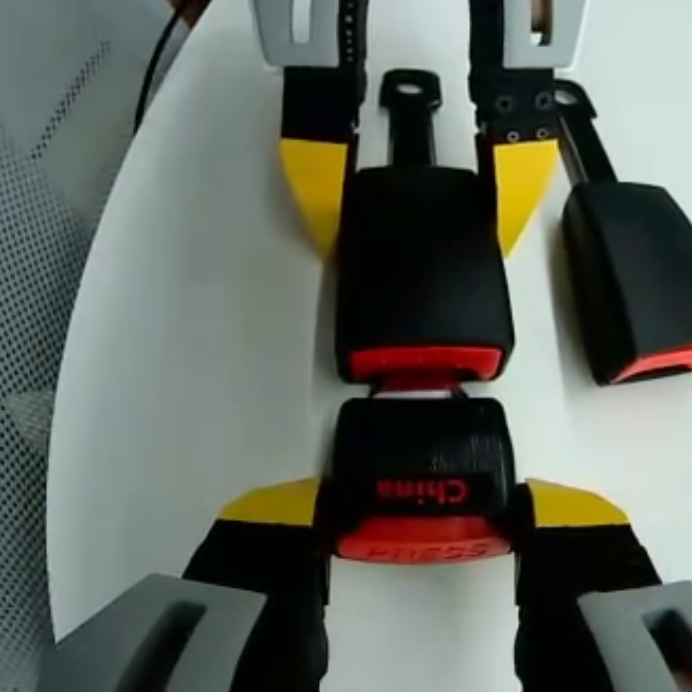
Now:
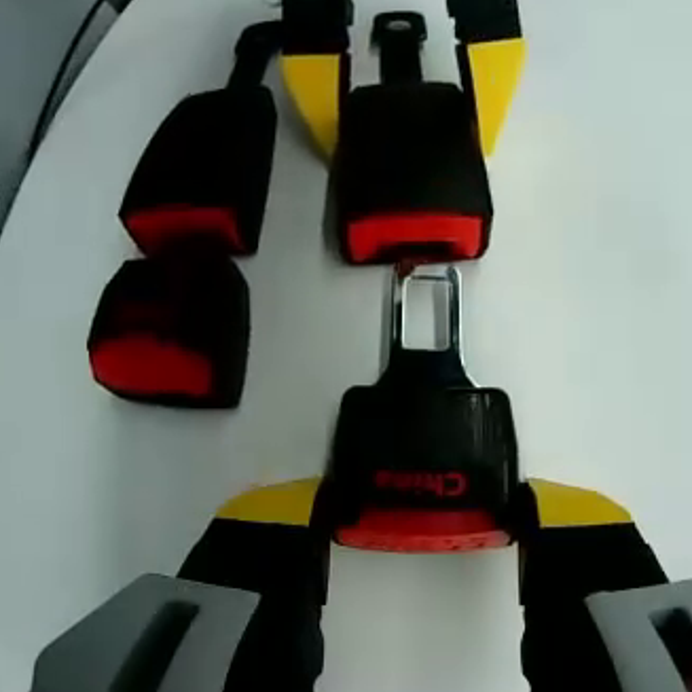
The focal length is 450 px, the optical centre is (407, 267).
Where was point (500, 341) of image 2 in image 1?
out of view
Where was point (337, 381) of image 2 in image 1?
hidden
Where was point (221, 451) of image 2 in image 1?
[471, 604]
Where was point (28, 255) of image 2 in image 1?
[128, 354]
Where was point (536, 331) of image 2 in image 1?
out of view
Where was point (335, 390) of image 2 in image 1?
hidden
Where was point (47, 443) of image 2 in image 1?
hidden
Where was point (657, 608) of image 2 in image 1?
on the gripper
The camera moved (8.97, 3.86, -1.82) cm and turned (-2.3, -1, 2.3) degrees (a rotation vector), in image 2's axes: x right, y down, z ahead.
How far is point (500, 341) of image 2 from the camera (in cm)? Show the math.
Same point in image 1: out of view, so can't triangulate
Estimated depth ≈ 15.3 cm
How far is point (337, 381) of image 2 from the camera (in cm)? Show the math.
Same point in image 1: hidden, so can't triangulate
Estimated depth ≈ 14.7 cm
